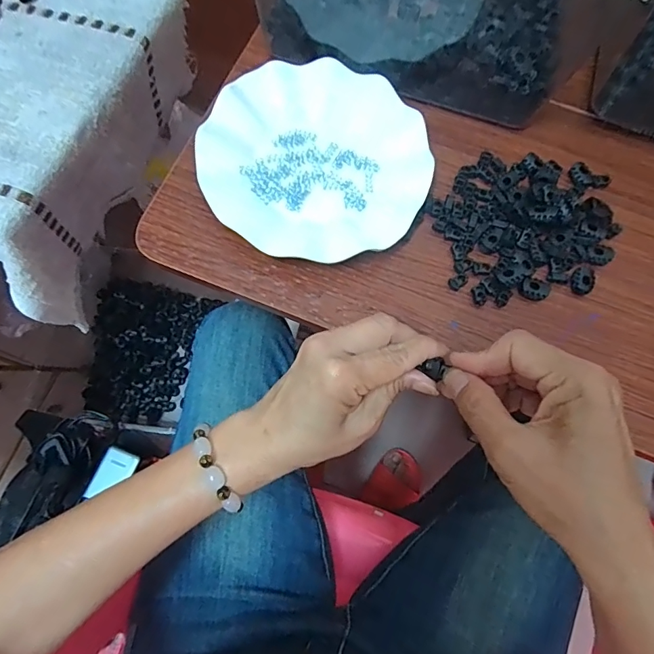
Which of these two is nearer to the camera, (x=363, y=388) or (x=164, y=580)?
(x=363, y=388)

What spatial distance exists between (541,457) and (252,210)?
26.3 cm

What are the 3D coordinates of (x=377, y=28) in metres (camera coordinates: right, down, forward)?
(0.047, -0.276, 0.408)

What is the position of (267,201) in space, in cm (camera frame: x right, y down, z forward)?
(-4.8, -10.2, 35.8)

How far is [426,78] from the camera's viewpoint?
0.376m

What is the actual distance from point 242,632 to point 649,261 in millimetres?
459

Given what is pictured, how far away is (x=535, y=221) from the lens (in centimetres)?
35.4

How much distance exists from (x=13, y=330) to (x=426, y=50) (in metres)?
0.831

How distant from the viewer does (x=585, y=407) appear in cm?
20.8

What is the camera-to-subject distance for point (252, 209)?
1.147ft

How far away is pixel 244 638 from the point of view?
36.9 cm

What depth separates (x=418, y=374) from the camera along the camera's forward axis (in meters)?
0.275

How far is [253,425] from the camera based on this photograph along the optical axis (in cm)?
27.9

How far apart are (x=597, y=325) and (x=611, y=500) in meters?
0.188

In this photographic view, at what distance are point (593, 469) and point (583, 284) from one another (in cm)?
19.5

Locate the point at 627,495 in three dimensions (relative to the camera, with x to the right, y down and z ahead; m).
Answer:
(0.136, 0.077, 0.201)

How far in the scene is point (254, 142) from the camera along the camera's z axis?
1.219 feet

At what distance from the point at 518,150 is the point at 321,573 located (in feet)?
1.417

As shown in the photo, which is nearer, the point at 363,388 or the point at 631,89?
the point at 363,388

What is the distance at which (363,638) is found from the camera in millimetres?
389

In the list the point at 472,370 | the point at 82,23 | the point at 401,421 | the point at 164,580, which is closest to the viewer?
the point at 472,370

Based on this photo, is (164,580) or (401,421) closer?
(164,580)

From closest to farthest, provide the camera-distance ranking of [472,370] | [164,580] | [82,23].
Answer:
1. [472,370]
2. [164,580]
3. [82,23]
